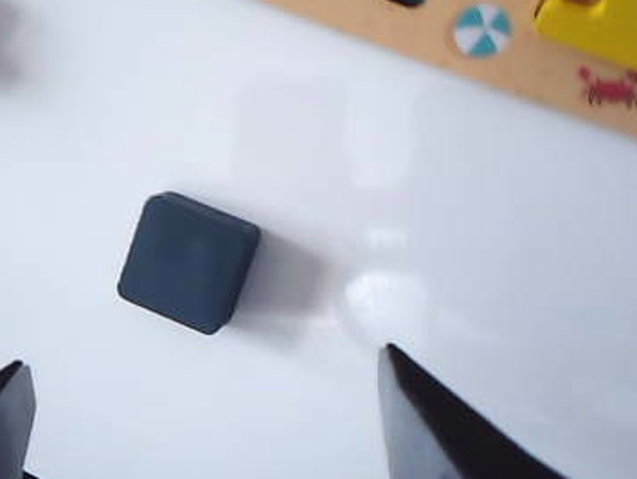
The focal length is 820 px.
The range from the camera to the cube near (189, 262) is 22.2cm.
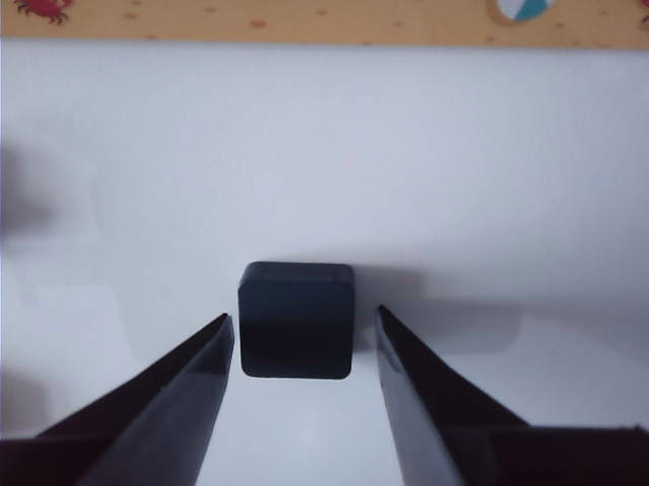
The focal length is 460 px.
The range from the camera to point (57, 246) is 13.4cm.
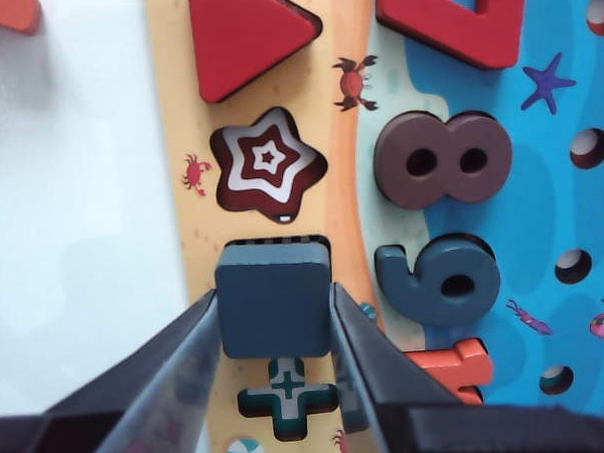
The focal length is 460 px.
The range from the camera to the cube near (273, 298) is 11.5cm.
